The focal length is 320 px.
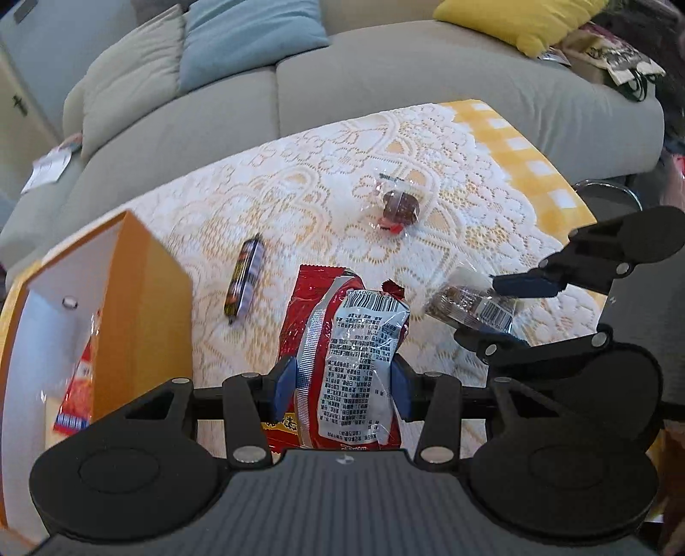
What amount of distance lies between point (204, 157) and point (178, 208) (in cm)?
14.3

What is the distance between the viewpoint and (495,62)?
0.48 metres

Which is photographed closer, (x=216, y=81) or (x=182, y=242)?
(x=182, y=242)

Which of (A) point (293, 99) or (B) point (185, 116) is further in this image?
(B) point (185, 116)

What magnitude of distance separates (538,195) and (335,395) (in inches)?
11.97

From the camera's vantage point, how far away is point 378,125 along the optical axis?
0.41 meters

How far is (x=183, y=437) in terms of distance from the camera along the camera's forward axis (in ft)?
0.20

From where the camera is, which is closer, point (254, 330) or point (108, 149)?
point (254, 330)

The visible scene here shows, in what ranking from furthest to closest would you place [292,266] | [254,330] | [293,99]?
[293,99] > [292,266] > [254,330]

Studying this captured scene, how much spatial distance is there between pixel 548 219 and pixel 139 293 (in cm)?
38.2

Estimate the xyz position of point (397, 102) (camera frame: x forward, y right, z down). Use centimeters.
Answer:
(45.4, 8.6, -29.8)

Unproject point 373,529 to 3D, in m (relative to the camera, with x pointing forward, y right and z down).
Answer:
(0.042, 0.005, 0.041)

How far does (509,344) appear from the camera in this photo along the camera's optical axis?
140mm

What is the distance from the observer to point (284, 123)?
507mm

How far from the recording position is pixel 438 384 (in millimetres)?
94

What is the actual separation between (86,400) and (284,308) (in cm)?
22.4

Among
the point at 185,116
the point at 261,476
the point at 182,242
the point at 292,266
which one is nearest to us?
the point at 261,476

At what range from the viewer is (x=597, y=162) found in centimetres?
52.9

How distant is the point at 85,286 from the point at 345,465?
370mm

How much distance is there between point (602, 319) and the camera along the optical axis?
0.323 ft

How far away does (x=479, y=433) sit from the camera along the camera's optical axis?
0.19 m

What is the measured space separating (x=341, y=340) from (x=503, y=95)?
22.62 inches

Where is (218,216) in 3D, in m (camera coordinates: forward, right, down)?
(0.367, -0.154, -0.086)
